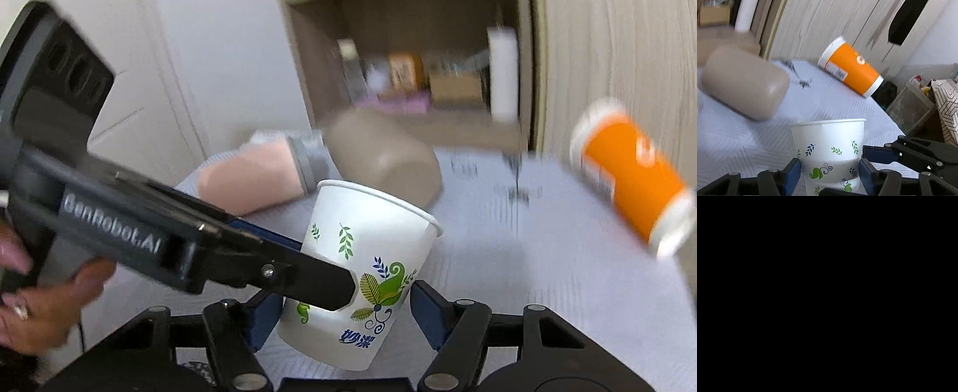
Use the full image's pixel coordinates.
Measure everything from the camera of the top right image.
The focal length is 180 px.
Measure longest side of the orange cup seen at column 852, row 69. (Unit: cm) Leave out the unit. 13.7
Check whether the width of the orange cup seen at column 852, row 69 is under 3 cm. no
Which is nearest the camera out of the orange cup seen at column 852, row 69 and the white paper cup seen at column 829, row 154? white paper cup
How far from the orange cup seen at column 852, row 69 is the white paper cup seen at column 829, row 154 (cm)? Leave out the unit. 26.6
